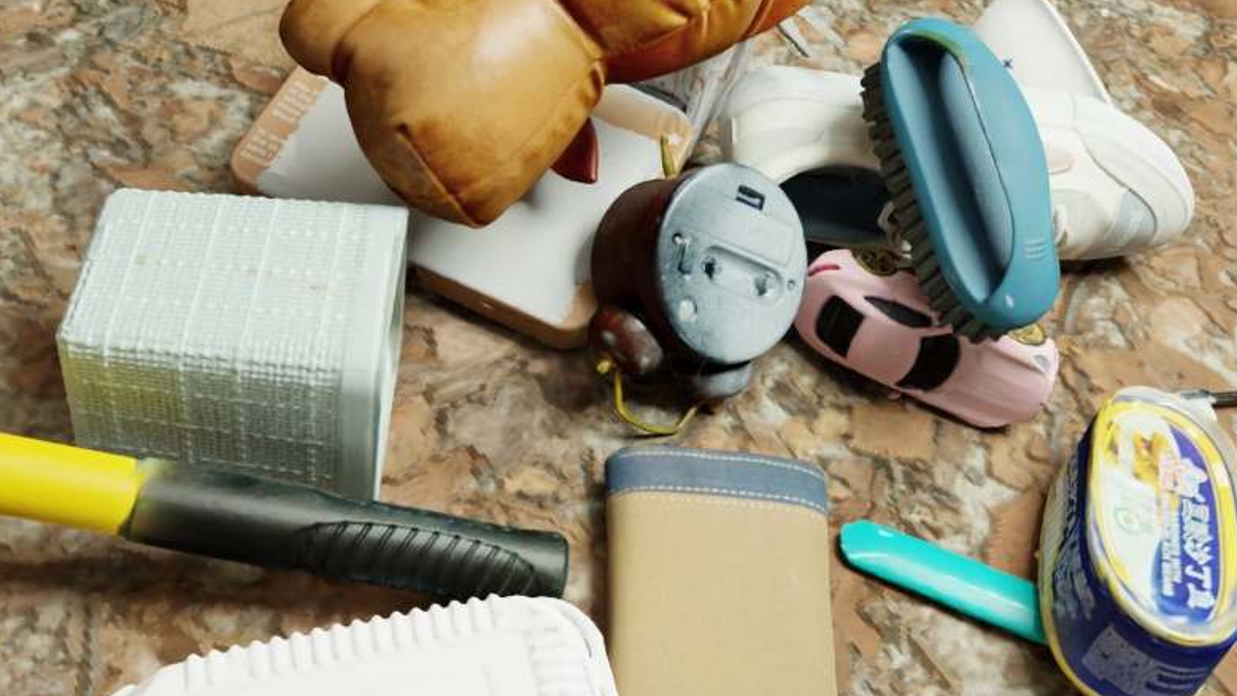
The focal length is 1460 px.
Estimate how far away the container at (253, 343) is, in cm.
54.4
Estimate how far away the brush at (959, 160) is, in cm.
61.2
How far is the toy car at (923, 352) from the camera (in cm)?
64.8
